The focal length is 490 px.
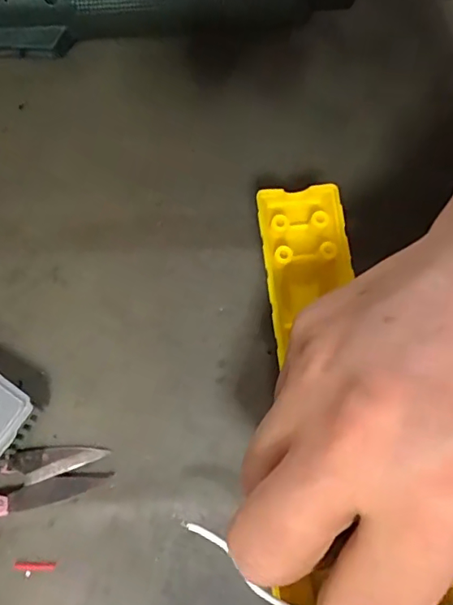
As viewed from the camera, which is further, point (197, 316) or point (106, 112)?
point (106, 112)

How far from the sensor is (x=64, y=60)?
0.788ft

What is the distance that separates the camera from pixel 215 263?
21.6 cm

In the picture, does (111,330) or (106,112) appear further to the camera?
(106,112)

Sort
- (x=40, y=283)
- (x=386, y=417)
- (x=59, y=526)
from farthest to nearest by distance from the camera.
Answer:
1. (x=40, y=283)
2. (x=59, y=526)
3. (x=386, y=417)

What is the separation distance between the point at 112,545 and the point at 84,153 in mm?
167

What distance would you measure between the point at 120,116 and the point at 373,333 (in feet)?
0.571

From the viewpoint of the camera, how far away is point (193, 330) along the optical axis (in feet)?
0.679

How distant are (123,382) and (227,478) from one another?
0.055 metres

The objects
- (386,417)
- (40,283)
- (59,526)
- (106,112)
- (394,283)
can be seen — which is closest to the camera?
(386,417)

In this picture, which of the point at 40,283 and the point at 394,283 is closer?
the point at 394,283

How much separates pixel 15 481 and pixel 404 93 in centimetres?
26.0

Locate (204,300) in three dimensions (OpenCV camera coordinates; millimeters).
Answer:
(-9, -1, 211)

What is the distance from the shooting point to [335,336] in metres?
0.129

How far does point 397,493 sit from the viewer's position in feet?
0.353

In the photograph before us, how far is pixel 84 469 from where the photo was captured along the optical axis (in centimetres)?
19.1

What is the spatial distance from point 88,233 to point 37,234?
22 millimetres

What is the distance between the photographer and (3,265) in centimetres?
21.1

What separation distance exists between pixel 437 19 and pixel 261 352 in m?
0.198

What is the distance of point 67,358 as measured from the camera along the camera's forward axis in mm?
201

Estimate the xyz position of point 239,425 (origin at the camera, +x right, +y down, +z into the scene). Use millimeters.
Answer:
(5, 48, 199)

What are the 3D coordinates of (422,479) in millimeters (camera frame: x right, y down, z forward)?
(40, 36, 105)

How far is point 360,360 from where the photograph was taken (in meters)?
0.119
